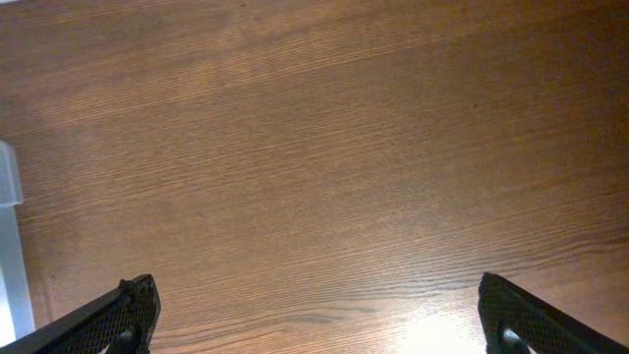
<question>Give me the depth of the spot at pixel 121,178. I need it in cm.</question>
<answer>34.7 cm</answer>
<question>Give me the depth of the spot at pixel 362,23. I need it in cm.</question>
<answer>35.9 cm</answer>
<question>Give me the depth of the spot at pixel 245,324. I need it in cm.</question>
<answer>34.1 cm</answer>
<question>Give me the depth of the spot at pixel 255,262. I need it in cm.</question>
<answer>34.5 cm</answer>
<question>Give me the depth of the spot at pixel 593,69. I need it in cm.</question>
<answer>36.1 cm</answer>
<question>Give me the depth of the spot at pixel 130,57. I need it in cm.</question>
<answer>35.3 cm</answer>
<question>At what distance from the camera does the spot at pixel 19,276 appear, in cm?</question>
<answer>33.4 cm</answer>
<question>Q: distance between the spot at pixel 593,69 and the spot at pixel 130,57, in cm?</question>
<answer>52.4 cm</answer>
